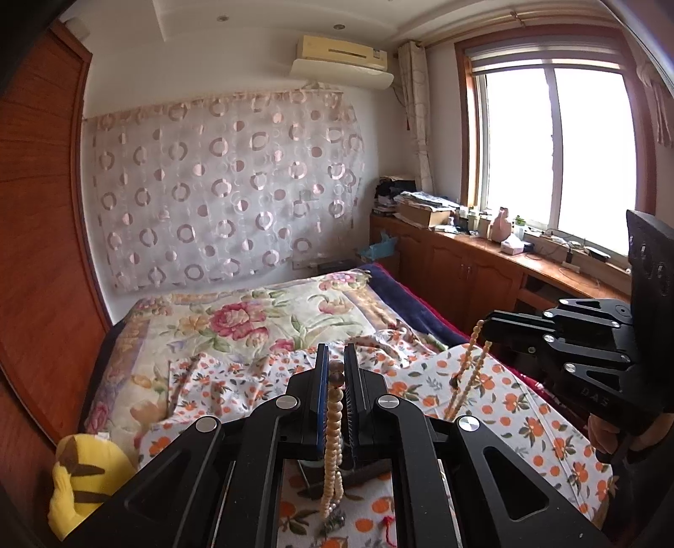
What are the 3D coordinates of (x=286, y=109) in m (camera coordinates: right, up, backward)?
(-0.394, 1.389, -1.659)

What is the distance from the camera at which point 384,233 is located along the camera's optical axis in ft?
7.11

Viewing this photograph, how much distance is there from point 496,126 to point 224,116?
206.5 centimetres

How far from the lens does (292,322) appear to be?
1101mm

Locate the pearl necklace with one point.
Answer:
(332, 443)

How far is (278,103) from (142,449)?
216.3cm

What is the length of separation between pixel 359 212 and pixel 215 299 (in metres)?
1.50

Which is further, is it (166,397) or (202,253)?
(202,253)

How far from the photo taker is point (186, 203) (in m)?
1.64

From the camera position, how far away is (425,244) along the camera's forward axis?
176.9 centimetres

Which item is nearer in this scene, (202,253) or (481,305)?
(481,305)

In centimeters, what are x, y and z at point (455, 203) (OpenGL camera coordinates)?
(92.3, 65.3, -180.6)

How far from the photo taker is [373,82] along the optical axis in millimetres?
1733

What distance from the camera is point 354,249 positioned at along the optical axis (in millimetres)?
2351

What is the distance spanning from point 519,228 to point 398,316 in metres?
1.06

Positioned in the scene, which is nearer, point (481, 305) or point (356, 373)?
point (356, 373)

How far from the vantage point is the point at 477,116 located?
4.903 feet

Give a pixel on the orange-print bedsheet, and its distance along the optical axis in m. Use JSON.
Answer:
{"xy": [497, 405], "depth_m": 0.356}

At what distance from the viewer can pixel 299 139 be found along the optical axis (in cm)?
180.2
